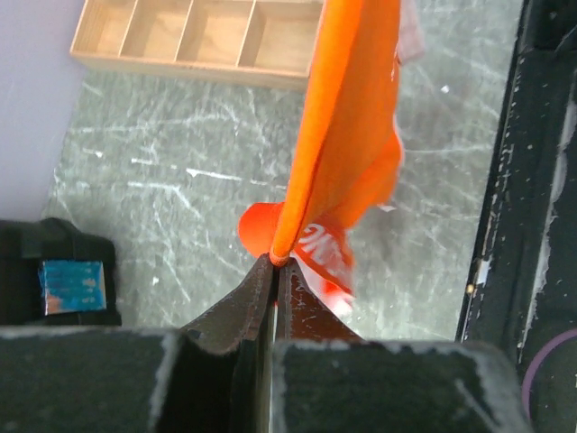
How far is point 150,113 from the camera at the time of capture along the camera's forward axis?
2.173ft

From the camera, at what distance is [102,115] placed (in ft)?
2.277

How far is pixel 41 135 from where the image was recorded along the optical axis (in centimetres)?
67.4

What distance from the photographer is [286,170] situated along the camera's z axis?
1.865ft

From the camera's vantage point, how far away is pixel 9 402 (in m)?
0.031

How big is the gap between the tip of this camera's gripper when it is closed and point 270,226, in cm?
3.4

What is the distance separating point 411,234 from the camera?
19.65 inches

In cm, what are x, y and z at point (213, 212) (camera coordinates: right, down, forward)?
(-11.4, -0.6, 59.4)

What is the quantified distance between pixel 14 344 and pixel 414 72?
0.576m

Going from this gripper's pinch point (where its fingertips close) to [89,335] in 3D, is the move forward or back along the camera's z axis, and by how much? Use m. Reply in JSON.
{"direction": "back", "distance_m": 0.115}

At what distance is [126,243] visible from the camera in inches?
24.96

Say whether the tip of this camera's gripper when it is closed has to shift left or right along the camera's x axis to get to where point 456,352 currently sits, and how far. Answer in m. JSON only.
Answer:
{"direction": "right", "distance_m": 0.017}

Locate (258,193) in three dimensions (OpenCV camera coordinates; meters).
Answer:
(-0.044, -0.034, 0.576)

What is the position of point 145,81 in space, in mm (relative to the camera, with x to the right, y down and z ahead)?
(-247, -233, 676)

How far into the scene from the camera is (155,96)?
0.665 meters

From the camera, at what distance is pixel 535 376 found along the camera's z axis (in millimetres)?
427

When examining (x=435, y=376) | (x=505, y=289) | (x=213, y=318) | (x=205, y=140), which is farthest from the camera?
(x=205, y=140)

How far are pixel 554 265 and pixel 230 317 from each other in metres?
0.478

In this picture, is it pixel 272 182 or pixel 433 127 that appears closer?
pixel 433 127

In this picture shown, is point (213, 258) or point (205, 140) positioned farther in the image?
point (205, 140)

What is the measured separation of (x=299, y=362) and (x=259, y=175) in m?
0.554

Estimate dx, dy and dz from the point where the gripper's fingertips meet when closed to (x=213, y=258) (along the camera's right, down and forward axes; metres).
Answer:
(-0.109, 0.044, 0.432)

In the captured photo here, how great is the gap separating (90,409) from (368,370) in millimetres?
22

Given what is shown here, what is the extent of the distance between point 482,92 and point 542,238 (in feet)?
0.656

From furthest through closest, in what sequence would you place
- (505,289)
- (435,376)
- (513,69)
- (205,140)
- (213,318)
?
1. (205,140)
2. (513,69)
3. (505,289)
4. (213,318)
5. (435,376)

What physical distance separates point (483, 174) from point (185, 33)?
0.497 m

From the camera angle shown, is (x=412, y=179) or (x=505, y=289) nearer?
(x=505, y=289)
